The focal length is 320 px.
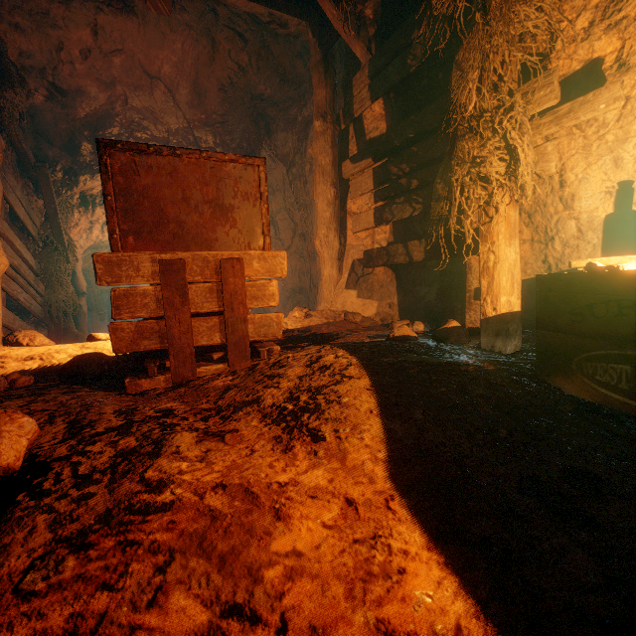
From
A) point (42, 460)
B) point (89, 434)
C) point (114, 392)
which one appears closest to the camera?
point (42, 460)

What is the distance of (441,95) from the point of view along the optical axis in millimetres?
3115

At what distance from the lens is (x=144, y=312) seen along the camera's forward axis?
1.98 metres

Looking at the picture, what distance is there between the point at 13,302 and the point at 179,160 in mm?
5813

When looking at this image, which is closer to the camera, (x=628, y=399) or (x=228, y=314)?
(x=628, y=399)

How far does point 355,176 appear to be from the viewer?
4.67 meters

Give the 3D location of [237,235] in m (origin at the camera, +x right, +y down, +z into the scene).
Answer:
(-0.58, -0.59, 2.28)

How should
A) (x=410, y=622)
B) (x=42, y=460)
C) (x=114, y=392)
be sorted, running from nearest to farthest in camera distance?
1. (x=410, y=622)
2. (x=42, y=460)
3. (x=114, y=392)

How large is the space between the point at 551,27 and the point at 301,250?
18.0ft

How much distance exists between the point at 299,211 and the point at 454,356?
5.47 metres

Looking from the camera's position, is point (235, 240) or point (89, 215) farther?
point (89, 215)

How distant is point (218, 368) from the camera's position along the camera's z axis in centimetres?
222

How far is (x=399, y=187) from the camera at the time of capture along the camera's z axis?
147 inches

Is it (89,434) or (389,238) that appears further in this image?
(389,238)

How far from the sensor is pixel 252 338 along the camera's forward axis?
231 cm

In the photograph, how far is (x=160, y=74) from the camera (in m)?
5.27

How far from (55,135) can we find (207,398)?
6.96 meters

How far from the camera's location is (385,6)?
149 inches

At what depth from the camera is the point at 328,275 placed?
189 inches

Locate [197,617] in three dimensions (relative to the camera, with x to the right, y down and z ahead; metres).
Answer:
(-0.24, 0.59, 0.62)

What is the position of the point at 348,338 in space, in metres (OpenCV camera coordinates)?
(0.33, 0.22, 3.44)

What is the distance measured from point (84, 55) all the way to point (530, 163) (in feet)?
20.6

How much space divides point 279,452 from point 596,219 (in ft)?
9.78
